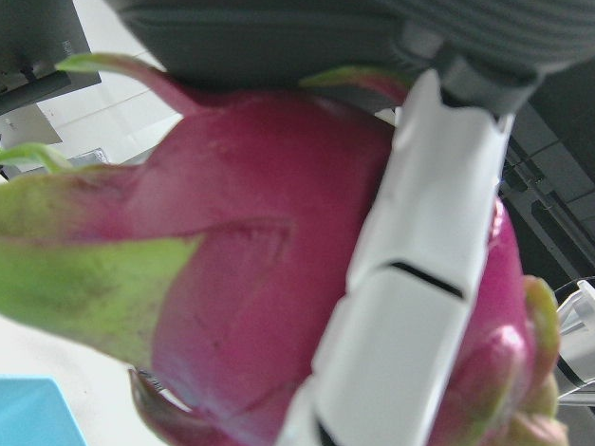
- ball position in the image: No ball in this image
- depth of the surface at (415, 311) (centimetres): 7.2
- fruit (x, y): (243, 280)
